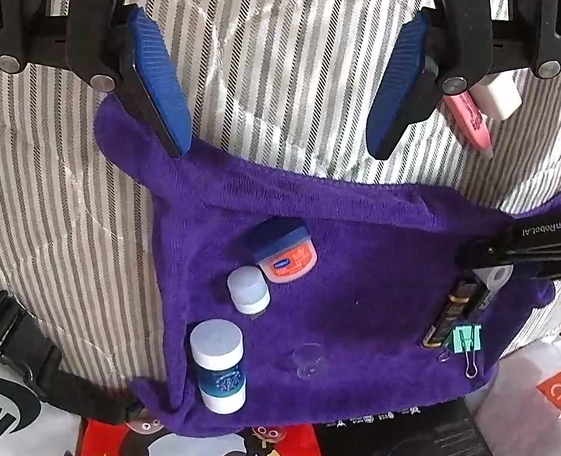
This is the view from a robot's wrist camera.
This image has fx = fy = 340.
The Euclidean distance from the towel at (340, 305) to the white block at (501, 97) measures 186 millimeters.
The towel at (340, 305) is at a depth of 251 millimeters.
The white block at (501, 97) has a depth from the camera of 167 millimeters.
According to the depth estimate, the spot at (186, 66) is 157 millimeters from the camera.
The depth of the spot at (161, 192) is 150 millimeters.
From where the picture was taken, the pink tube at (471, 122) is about 190 millimeters away.
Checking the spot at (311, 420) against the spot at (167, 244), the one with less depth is the spot at (167, 244).
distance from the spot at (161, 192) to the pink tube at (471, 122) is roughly 189 millimeters
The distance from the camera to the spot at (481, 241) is 219 millimeters.
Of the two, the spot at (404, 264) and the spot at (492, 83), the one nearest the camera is the spot at (492, 83).
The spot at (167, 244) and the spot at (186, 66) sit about 91 millimeters from each other.
